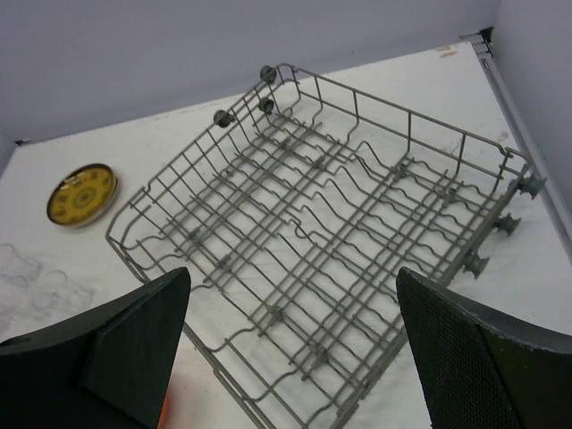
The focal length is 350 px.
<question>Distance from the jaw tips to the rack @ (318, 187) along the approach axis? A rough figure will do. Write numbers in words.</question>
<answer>thirty-three centimetres</answer>
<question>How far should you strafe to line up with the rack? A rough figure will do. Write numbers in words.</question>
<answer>four centimetres to the right</answer>
